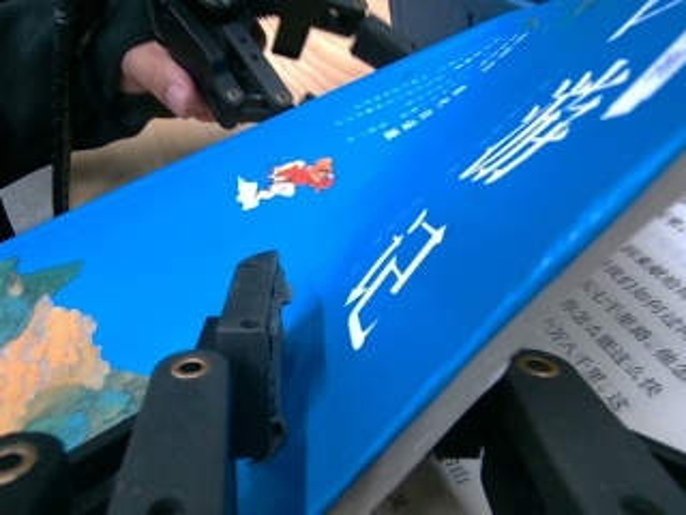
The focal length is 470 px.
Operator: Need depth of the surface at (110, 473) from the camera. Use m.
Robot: 0.062 metres
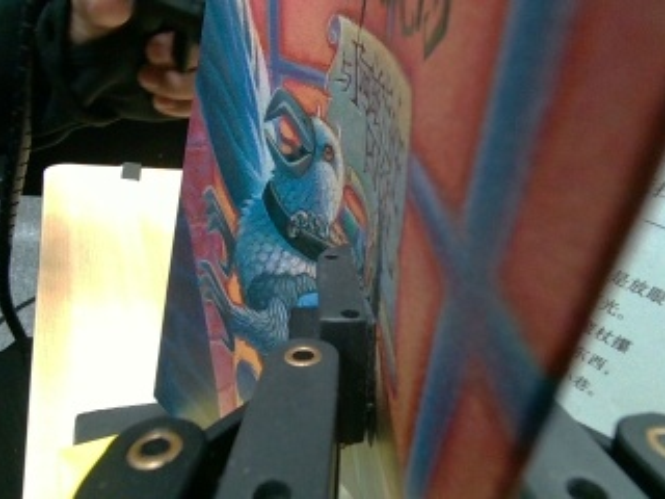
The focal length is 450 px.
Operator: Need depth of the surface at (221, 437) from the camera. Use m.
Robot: 0.063 metres
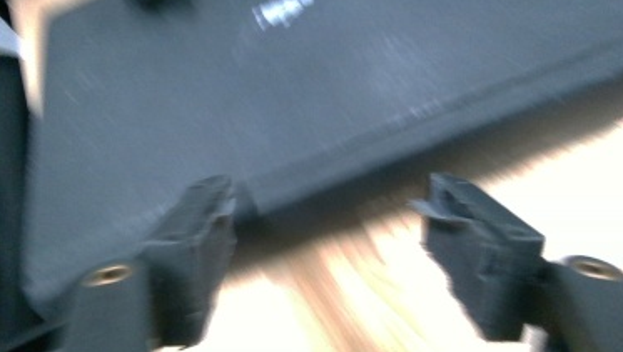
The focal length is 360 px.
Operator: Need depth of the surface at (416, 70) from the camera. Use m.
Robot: 0.124 metres
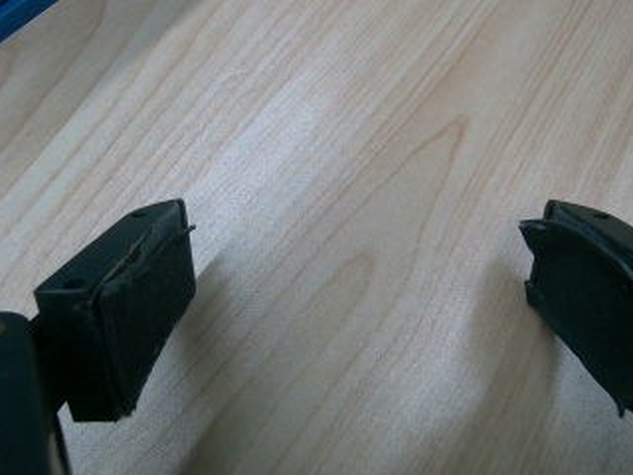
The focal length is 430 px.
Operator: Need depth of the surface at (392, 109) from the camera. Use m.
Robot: 0.122 metres
